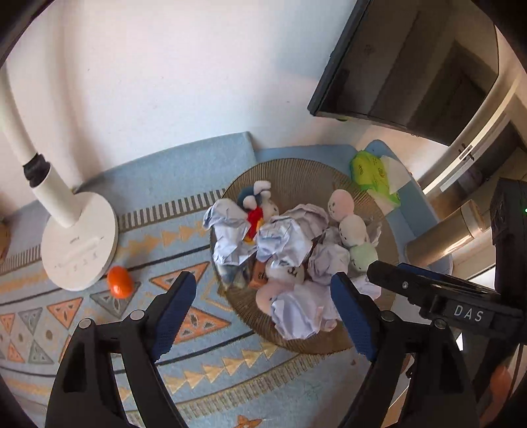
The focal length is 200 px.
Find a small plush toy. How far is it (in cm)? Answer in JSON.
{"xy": [341, 205], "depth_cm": 23.6}
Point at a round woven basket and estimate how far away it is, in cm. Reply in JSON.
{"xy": [297, 180], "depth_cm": 31.1}
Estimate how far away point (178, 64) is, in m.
0.180
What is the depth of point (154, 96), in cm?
20.5
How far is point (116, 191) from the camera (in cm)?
27.0
